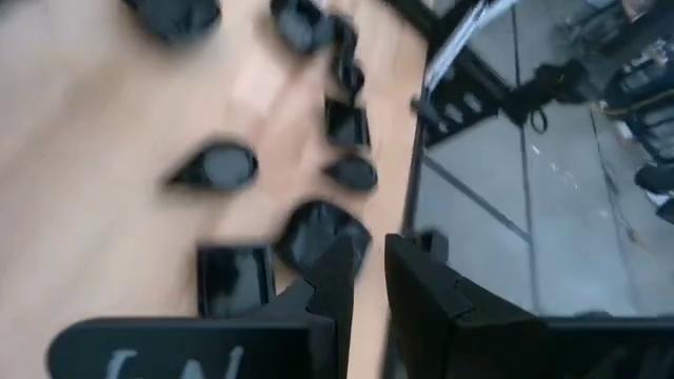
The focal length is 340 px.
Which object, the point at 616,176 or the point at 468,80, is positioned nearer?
the point at 468,80

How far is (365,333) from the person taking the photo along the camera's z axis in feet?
1.102

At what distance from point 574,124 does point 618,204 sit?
0.989m

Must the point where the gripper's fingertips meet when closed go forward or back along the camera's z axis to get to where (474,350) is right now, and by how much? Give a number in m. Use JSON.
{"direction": "back", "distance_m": 0.060}

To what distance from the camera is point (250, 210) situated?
307mm

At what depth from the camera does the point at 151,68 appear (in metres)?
0.298

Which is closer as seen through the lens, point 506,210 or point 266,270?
point 266,270

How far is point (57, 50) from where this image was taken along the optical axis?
0.259 m

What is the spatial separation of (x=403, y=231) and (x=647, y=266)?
4.462 metres

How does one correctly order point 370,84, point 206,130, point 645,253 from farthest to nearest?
point 645,253
point 370,84
point 206,130

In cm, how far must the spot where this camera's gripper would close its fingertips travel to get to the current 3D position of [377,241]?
27.9

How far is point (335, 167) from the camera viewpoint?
14.71 inches

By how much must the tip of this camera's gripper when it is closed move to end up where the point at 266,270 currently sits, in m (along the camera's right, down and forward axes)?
(-0.071, 0.046, 0.175)

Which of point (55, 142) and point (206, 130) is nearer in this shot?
point (55, 142)

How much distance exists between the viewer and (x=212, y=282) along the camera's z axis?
0.256 m

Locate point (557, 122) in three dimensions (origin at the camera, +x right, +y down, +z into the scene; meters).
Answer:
(2.251, -0.724, 3.488)

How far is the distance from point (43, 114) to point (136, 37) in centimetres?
10.5

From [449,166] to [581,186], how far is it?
6.625ft

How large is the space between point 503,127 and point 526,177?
43.3 cm

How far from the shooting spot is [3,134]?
0.223m

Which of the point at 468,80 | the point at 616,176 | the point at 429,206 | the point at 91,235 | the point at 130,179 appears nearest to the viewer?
the point at 91,235

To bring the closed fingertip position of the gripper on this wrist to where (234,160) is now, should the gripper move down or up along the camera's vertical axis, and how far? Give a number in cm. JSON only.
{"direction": "up", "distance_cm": 4.7}

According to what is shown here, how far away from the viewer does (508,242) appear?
2.201m

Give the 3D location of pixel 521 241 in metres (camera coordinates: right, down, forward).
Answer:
(1.237, 0.332, 2.301)

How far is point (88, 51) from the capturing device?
272mm

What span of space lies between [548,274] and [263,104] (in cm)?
259.7

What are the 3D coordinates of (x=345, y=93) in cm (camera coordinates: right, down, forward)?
(0.8, -12.7, 43.4)
